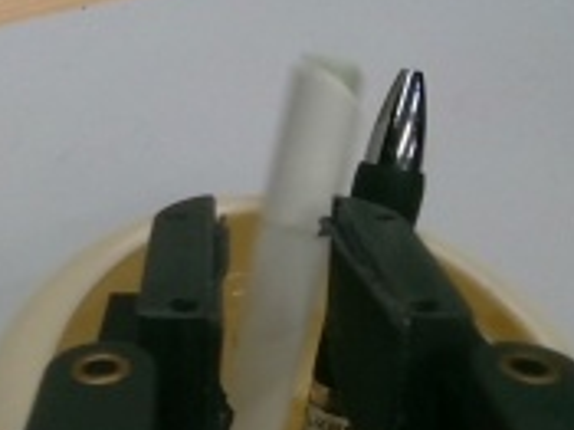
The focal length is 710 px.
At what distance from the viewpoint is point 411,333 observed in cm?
7.6

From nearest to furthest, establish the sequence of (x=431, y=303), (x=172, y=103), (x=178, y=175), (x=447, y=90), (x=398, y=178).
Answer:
1. (x=431, y=303)
2. (x=398, y=178)
3. (x=178, y=175)
4. (x=172, y=103)
5. (x=447, y=90)

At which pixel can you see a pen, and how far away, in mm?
[382, 175], 108 mm

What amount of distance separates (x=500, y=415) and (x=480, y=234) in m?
0.23

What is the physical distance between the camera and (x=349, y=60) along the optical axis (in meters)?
0.36

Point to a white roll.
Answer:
(290, 251)

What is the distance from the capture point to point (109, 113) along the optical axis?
0.956 feet

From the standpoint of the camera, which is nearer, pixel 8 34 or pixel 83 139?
pixel 83 139

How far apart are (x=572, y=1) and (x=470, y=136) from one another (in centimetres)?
17.7

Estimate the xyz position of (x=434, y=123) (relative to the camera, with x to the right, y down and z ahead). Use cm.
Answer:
(6.6, -4.2, 33.3)

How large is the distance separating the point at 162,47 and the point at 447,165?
0.14 meters

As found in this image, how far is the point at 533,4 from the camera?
0.44 m

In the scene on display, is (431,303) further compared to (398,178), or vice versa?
(398,178)

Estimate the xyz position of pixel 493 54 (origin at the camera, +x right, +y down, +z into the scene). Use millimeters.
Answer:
(107, -84, 389)

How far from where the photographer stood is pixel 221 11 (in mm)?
366

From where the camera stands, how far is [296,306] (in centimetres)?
10.3

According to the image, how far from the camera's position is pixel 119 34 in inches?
13.14

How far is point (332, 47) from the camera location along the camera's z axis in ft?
1.19

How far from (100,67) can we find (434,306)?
0.27 m
